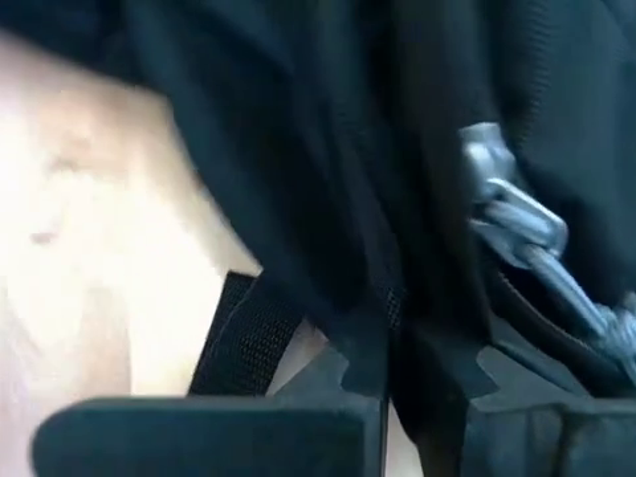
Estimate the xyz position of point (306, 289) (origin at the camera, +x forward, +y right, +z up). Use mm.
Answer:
(123, -3, -14)

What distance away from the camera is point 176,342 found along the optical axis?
132 millimetres

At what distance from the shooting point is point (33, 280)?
0.128m

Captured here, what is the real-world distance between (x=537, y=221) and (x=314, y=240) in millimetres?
59

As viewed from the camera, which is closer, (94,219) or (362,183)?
(362,183)

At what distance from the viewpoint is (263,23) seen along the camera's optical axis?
0.409 feet

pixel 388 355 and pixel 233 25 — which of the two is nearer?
pixel 388 355

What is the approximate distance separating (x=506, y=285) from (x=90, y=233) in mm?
118

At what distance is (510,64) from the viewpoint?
0.098m

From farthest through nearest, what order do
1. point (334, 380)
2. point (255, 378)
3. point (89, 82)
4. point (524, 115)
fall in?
point (89, 82) → point (255, 378) → point (524, 115) → point (334, 380)

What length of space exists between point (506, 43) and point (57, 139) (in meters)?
0.132

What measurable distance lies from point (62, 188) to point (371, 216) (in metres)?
0.096

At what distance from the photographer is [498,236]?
0.302ft

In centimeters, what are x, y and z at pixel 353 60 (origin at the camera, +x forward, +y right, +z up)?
(10.7, 0.9, 4.4)

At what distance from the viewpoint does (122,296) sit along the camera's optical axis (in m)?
0.132

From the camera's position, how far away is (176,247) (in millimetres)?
140

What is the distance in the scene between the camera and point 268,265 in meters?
0.125

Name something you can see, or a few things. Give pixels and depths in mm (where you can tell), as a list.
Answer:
- black webbing strap (245, 337): 122 mm
- knotted cord (635, 330)
